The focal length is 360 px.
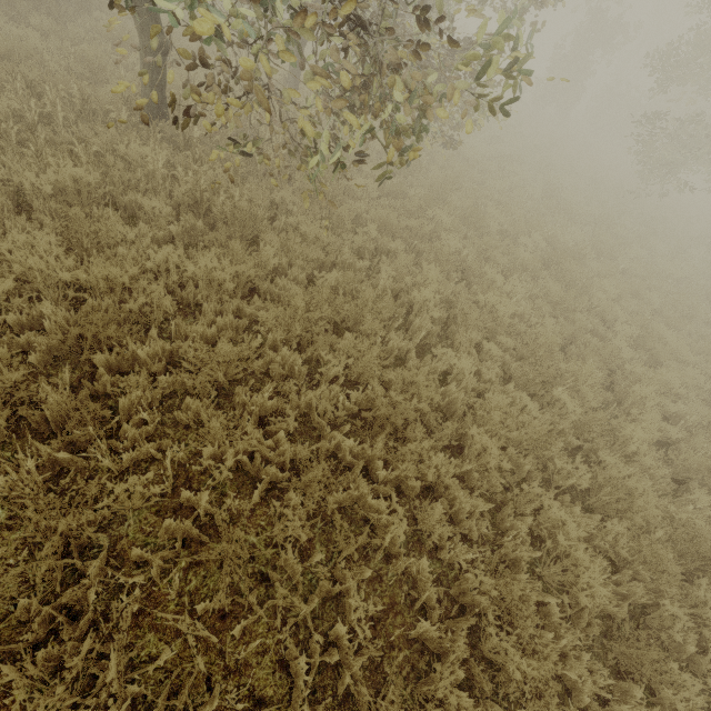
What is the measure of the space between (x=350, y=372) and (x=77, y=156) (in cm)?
520

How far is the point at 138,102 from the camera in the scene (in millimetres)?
3408

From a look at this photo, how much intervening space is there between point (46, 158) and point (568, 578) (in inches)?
320

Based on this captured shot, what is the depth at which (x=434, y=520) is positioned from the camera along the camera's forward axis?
3.51m

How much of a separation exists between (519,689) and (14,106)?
9642 millimetres

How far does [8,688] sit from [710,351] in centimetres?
1184

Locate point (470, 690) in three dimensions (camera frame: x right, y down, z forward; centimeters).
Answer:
(96, 281, 298)

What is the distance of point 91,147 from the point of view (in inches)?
209

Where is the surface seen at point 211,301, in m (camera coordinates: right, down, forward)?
(-1.90, -0.71, 4.71)

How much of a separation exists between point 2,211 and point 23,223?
2.00 feet

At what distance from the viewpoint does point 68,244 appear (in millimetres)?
4535

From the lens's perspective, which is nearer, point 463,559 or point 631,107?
point 463,559

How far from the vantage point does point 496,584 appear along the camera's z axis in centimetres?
335

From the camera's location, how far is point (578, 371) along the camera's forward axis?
5633mm

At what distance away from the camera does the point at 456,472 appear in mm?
4090

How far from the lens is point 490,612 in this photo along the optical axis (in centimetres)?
304

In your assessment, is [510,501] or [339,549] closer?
[339,549]

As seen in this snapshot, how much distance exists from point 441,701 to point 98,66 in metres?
12.6

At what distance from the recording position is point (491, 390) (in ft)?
16.9

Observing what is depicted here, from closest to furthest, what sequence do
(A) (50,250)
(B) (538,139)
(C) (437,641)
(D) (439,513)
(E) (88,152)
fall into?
(C) (437,641) < (D) (439,513) < (A) (50,250) < (E) (88,152) < (B) (538,139)

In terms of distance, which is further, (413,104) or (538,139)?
(538,139)

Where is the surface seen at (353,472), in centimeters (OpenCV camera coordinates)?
(-2, 121, 367)

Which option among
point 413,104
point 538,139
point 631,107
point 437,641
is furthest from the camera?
point 631,107
